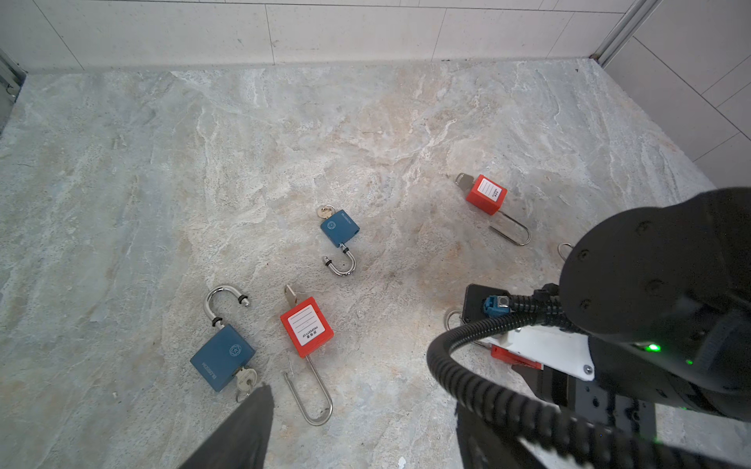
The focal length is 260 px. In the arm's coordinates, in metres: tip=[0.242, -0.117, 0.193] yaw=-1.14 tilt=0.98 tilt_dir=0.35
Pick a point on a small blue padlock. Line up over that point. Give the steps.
Small blue padlock: at (339, 228)
Spot straight below the gripper: (335, 404)
Offset right in the picture ≈ -0.004 m
Offset up in the picture ≈ 0.181 m
Picture right, in the arm's axes = (cos(yaw), sin(yaw)) = (cos(-1.14), sin(-1.14)) = (0.418, -0.909)
Picture up, in the arm's axes = (-sin(yaw), cos(yaw)) = (0.909, 0.418)
Move = offset right × picture right + offset up × picture up = -0.004 × (0.418, -0.909) + 0.181 × (0.909, 0.418) = (0.163, 0.079) m
Goal = tip + move = (0.242, -0.117) + (0.163, 0.079) = (0.405, -0.038) m
Length of the move = √(0.163² + 0.079²) = 0.181 m
Lined up to begin with (within 0.02 m)? 0.181 ≥ 0.02, so no
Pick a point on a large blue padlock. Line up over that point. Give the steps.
Large blue padlock: at (222, 357)
Spot straight below the gripper: (335, 404)
Offset right in the picture ≈ -0.110 m
Offset up in the picture ≈ 0.038 m
Picture right, in the arm's axes = (cos(yaw), sin(yaw)) = (cos(-1.14), sin(-1.14)) = (0.418, -0.909)
Picture up, in the arm's axes = (-sin(yaw), cos(yaw)) = (0.909, 0.418)
Move = offset right × picture right + offset up × picture up = -0.110 × (0.418, -0.909) + 0.038 × (0.909, 0.418) = (-0.011, 0.116) m
Goal = tip + move = (0.242, -0.117) + (-0.011, 0.116) = (0.231, -0.001) m
Length of the move = √((-0.011)² + 0.116²) = 0.117 m
Lined up to begin with (within 0.02 m)? 0.117 ≥ 0.02, so no
